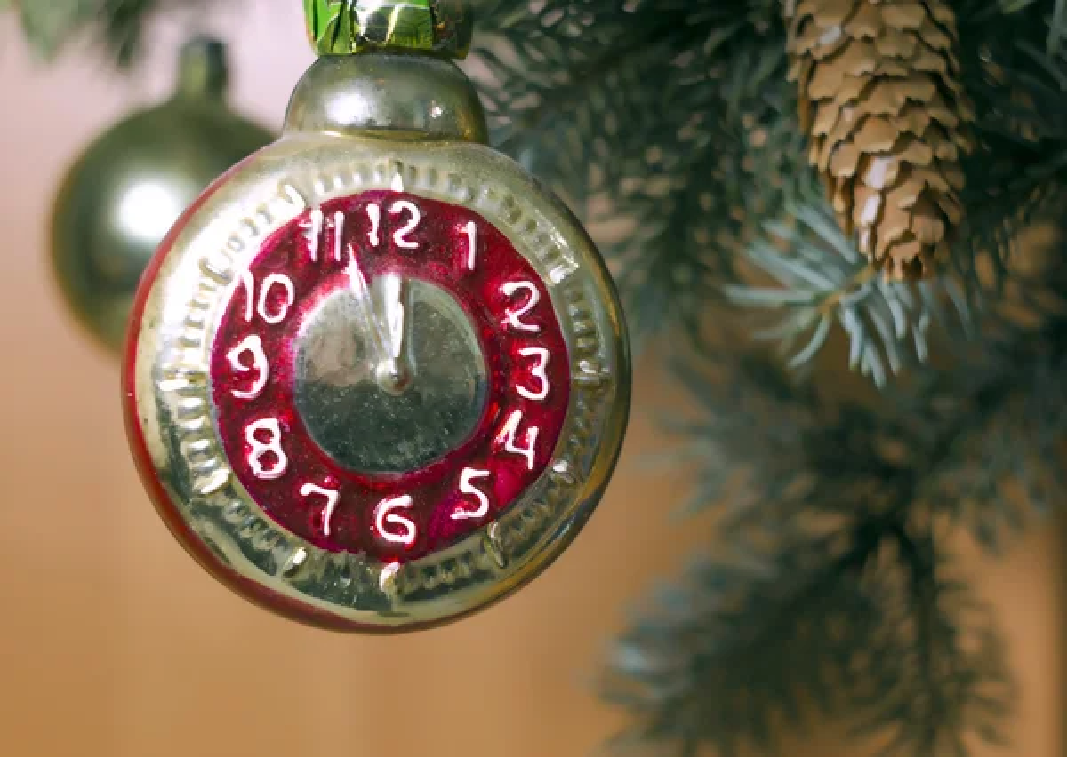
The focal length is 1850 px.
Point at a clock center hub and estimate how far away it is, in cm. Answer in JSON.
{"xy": [390, 381], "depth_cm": 22.1}
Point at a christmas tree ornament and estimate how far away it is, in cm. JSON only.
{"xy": [144, 191], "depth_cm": 29.1}
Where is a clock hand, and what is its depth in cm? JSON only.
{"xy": [385, 324], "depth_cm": 22.0}
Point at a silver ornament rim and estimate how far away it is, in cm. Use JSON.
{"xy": [194, 423], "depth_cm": 22.2}
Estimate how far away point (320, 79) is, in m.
0.23
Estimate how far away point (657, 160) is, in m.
0.31
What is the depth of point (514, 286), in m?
0.23
